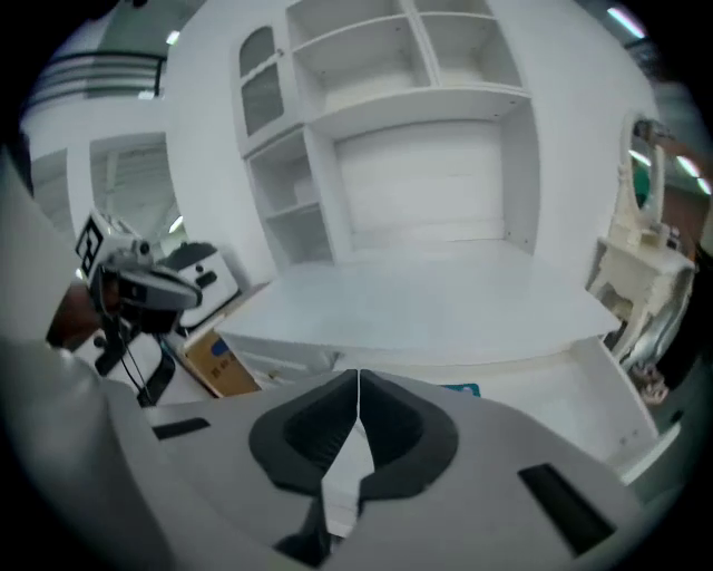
Camera distance of the point at (x=293, y=360)?
a. 52.5 cm
b. 24.5 cm
c. 35.9 cm
d. 16.7 cm
Answer: c
Find the depth of the point at (x=310, y=191).
a. 74.6 cm
b. 50.7 cm
Answer: a
Can you estimate how far the point at (x=438, y=145) is from the point at (x=280, y=142)?
a. 58.6 cm
b. 38.2 cm
Answer: a
What's the spatial distance between the point at (x=293, y=360) and the point at (x=310, y=191)?
a. 196.4 cm
b. 121.6 cm
c. 75.3 cm
d. 46.6 cm
Answer: c
Is the point at (x=216, y=368) nearer the camera than the point at (x=216, y=182), or is it the reverse?
a. the point at (x=216, y=182)
b. the point at (x=216, y=368)
Answer: b
Depth estimate for the point at (x=438, y=145), please.
a. 348.9 cm
b. 183.3 cm
c. 96.4 cm
d. 50.6 cm
Answer: d
